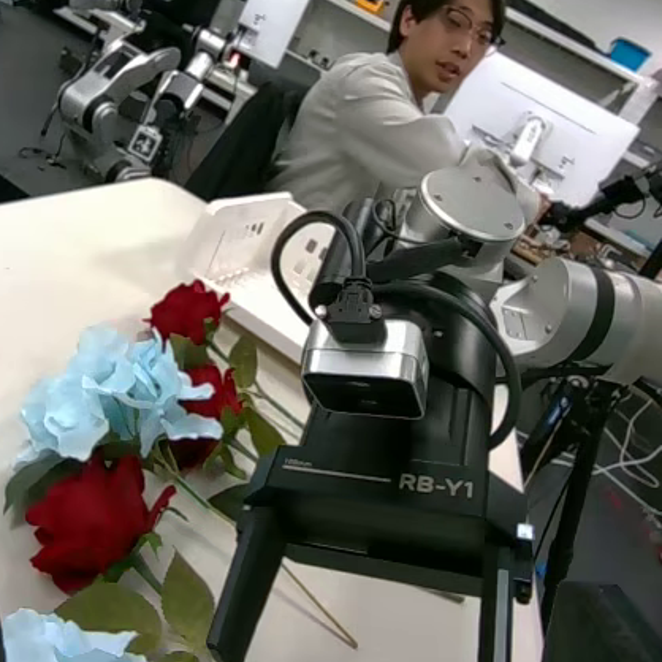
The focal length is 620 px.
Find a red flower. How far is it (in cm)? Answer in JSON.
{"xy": [79, 526], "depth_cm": 35.9}
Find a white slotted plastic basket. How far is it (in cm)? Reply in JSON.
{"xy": [230, 246], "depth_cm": 84.6}
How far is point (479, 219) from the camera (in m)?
0.367
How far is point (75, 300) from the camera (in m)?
0.658
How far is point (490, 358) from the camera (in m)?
0.316
